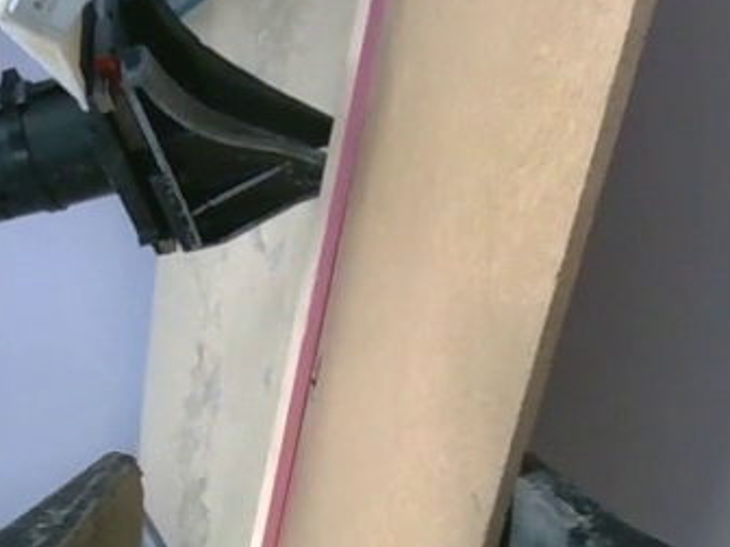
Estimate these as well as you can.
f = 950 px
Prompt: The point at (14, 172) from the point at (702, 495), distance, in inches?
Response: Around 12.0 inches, point to point.

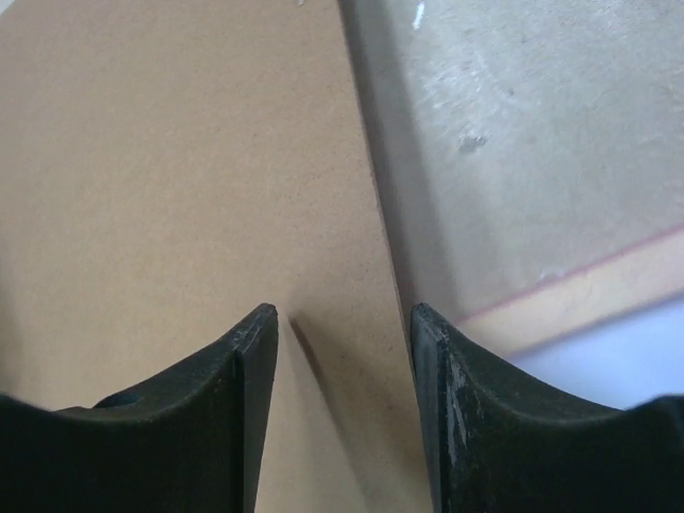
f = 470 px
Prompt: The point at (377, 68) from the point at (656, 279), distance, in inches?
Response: Around 4.9 inches, point to point.

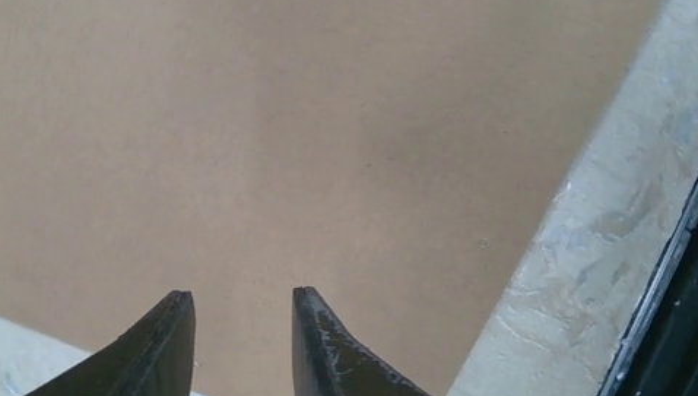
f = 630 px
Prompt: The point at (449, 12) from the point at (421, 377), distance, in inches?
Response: Around 5.5 inches, point to point.

